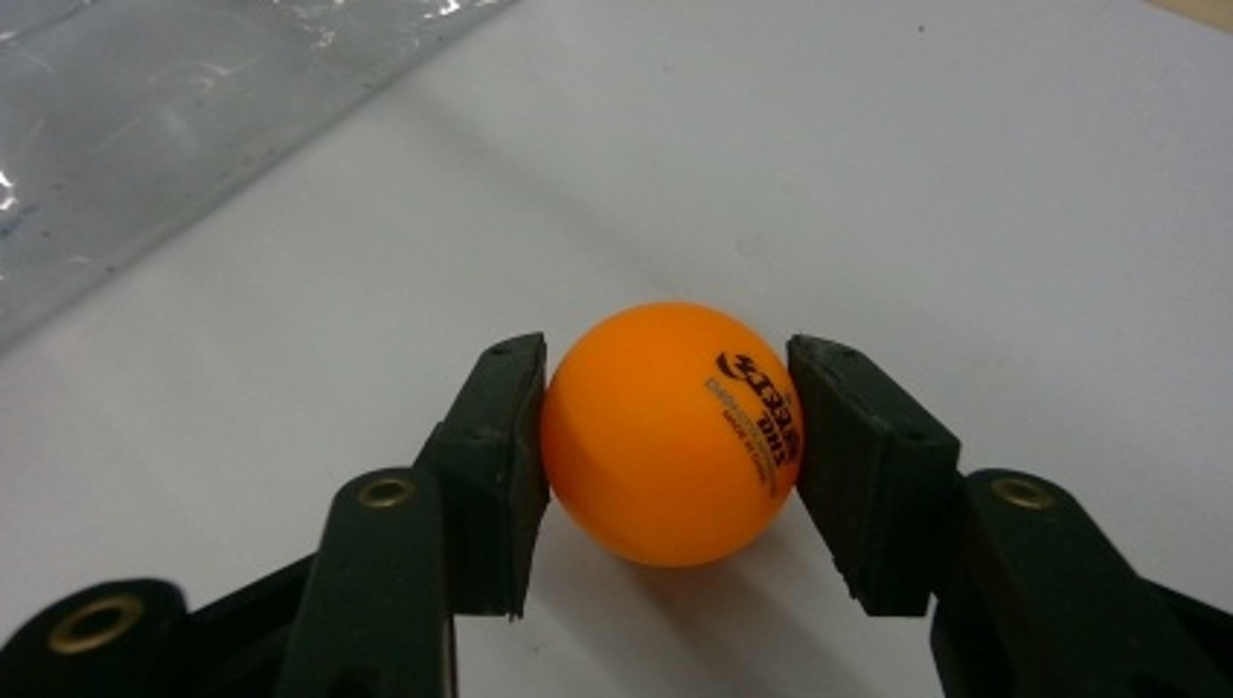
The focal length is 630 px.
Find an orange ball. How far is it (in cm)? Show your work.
Location: (670, 426)
Opposite edges: (580, 341), (763, 524)
Span in the image = √((763 − 580)² + (524 − 341)²) = 259 px
Physical span ≈ 3.1 cm
Depth = focal length × physical span ÷ span in the image = 630 × 3.1 ÷ 259 = 7.5 cm
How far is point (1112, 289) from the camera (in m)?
0.138
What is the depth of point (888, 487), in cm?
6.9
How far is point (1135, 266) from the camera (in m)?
0.141
